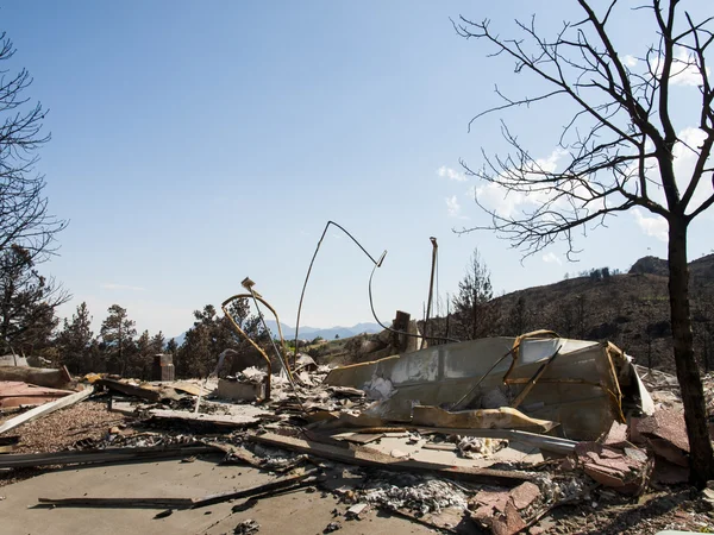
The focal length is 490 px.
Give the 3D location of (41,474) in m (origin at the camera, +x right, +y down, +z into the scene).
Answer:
(-3.69, 2.42, 5.77)

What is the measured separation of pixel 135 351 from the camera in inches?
1098

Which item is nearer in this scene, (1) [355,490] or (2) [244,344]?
(1) [355,490]

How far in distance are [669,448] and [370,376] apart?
583cm

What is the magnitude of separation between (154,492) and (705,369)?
896 inches

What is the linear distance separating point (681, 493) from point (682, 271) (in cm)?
191

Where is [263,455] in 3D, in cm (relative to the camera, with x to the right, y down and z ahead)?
(-110, 223, 584)

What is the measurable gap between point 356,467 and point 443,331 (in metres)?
15.7

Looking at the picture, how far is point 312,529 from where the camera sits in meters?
3.93

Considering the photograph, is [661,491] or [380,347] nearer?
[661,491]

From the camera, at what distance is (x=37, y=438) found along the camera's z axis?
7.37 metres

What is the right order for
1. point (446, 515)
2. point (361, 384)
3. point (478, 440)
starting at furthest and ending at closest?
point (361, 384)
point (478, 440)
point (446, 515)

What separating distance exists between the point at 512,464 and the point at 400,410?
2.72 m

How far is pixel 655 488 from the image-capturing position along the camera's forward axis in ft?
14.4

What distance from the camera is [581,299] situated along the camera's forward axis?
95.6 feet

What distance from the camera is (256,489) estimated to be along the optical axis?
15.4ft

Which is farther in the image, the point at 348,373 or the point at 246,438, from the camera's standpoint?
the point at 348,373

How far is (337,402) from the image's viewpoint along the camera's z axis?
895 centimetres

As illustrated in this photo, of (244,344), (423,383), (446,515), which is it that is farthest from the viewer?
(244,344)

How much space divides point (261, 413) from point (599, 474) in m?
5.47

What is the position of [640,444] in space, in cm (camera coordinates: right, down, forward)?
(284, 177, 494)

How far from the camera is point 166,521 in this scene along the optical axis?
426 centimetres

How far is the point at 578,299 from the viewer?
100ft
